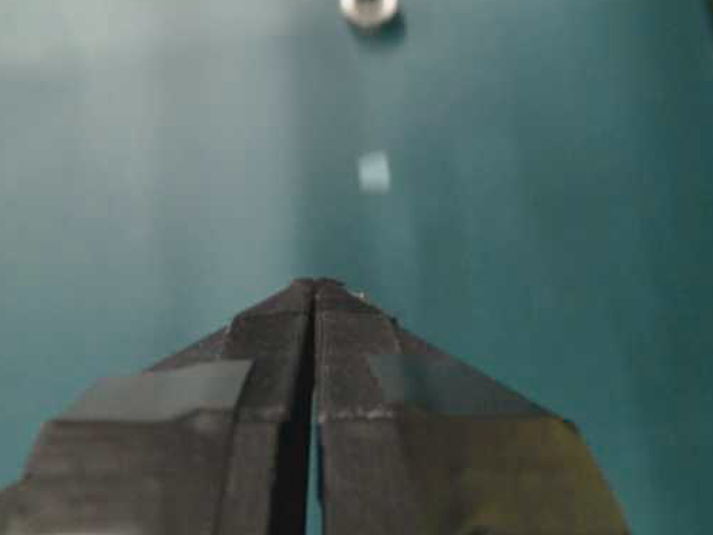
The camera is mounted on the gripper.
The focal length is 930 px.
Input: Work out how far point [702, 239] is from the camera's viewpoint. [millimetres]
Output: 360
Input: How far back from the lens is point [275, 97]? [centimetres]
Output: 38.4
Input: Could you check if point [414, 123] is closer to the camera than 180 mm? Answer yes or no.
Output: No.
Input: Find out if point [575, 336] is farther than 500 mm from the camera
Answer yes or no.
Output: No.
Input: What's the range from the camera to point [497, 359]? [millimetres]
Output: 345
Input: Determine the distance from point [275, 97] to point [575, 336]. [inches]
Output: 6.1
